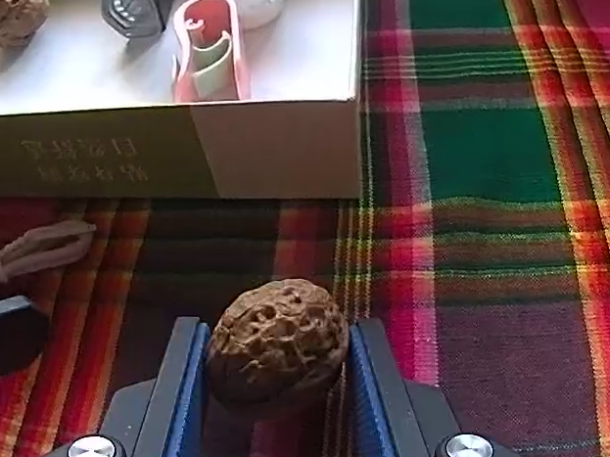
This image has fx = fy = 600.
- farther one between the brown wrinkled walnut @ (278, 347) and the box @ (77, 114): box
